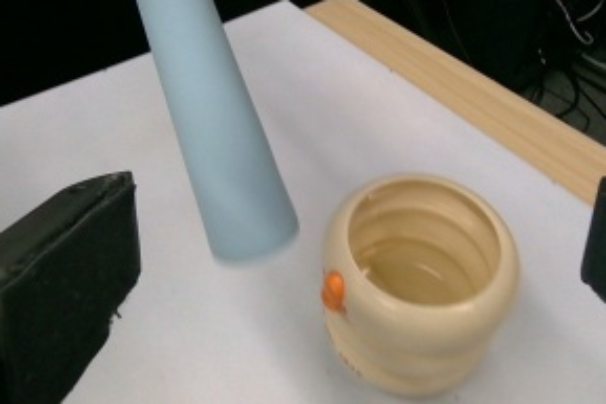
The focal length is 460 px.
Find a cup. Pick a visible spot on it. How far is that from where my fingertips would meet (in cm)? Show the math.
Where the fingertips would meet: pixel (350, 179), depth: about 11.2 cm
Cup: pixel (420, 254), depth: about 28.6 cm
Forward = object depth - fingertip depth = 28.6 - 11.2 = 17.4 cm
Right of the fingertips: about 5.8 cm
Down from the fingertips: about 5.8 cm
Distance = sqrt(forward^2 + right^2 + down^2) = sqrt(17.4^2 + 5.8^2 + 5.8^2) = 19.2 cm
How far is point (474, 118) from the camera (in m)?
0.47
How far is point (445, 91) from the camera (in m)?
0.49
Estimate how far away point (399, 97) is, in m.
0.46
